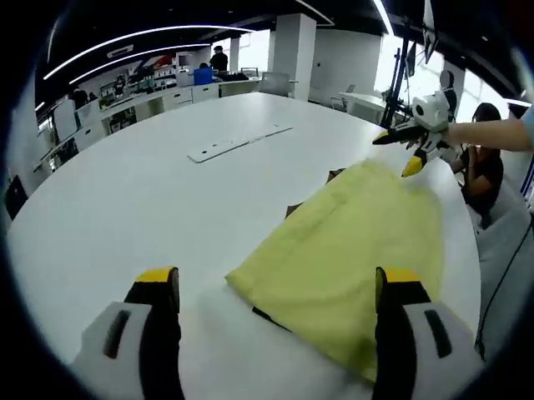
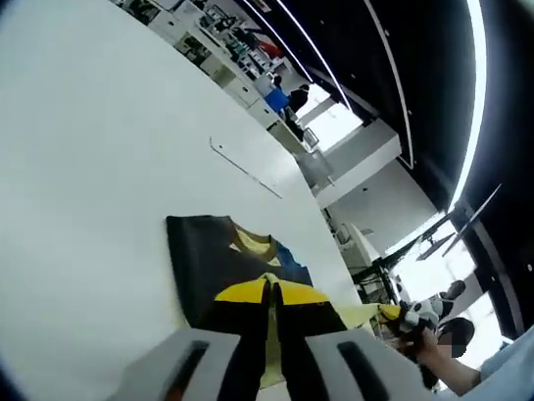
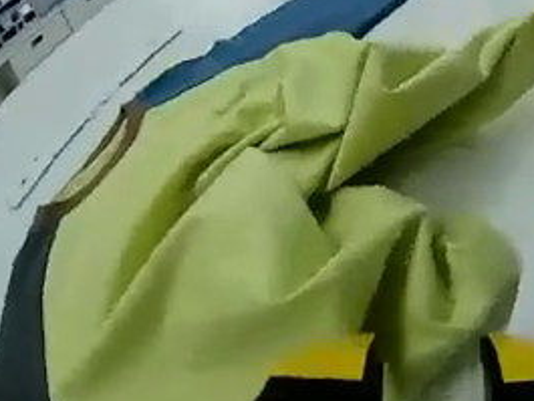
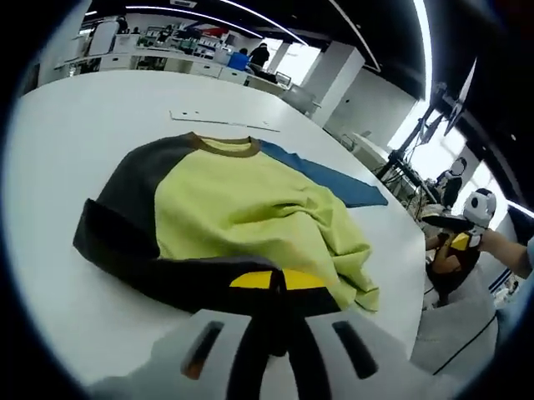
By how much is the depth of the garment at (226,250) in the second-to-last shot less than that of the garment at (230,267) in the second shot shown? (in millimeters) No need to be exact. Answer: 116 millimeters.
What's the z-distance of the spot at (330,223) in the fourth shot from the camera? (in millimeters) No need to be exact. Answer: 202 millimeters.
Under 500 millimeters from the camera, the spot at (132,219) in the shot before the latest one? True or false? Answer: True.
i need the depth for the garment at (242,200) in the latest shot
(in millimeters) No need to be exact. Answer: 195 millimeters.
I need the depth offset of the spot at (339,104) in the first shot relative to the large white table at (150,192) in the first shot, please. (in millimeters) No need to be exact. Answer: 2502 millimeters.
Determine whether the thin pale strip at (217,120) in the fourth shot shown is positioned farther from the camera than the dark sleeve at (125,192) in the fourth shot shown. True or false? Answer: True.
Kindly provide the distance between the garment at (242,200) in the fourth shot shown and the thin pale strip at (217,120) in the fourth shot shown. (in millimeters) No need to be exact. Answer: 240 millimeters.
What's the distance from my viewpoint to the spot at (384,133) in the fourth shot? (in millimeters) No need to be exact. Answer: 3741 millimeters.
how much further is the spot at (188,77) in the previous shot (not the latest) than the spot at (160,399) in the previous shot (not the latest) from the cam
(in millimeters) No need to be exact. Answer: 193 millimeters.
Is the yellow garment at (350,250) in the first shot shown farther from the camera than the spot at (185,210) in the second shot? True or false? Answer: False.
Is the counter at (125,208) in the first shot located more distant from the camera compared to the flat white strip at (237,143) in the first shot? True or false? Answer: False.
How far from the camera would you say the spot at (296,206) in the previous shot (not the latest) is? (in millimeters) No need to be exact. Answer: 153 millimeters.
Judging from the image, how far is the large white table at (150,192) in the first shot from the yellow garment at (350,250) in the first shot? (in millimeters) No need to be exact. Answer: 299 millimeters.
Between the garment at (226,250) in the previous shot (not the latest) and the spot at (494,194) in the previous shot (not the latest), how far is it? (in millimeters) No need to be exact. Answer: 109 millimeters.
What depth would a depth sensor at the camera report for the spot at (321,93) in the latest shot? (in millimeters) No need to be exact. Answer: 3530 millimeters.
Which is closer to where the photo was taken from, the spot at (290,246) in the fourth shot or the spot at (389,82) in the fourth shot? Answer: The spot at (290,246) in the fourth shot.
